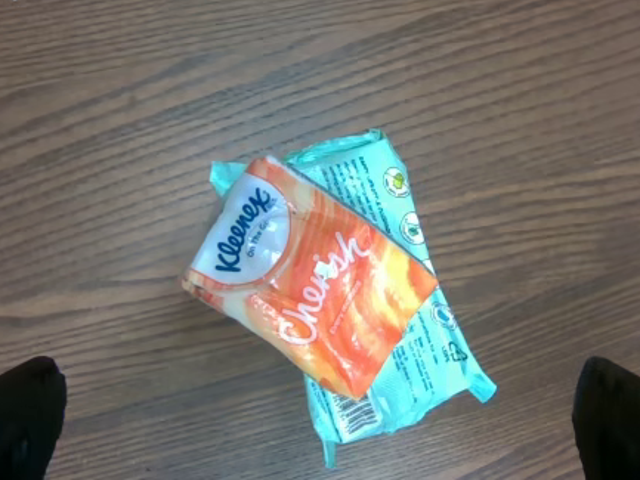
- A horizontal line sweeps up the photo from the bottom edge. Which of the teal packet at (351, 164) or the barcode at (358, 414) does it touch first?
a. the teal packet
b. the barcode
- b.
- Taking image rows numbered from the bottom, is the row of the teal packet at (351, 164) minus the row of the barcode at (358, 414) positive or negative?
a. negative
b. positive
- b.
